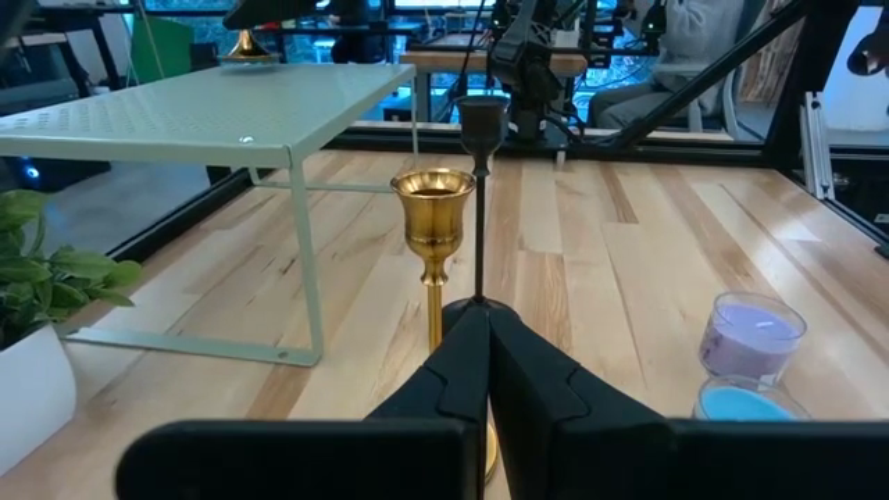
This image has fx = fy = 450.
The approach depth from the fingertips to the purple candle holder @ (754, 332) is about 16 cm.
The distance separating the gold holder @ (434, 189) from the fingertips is 9 cm.
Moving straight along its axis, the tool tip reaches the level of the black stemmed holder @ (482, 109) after 18 cm.
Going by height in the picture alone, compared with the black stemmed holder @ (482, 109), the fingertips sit lower.
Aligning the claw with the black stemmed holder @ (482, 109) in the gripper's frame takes 1 cm to the right and 5 cm up.
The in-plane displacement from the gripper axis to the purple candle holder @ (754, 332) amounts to 19 cm to the right and 9 cm down.
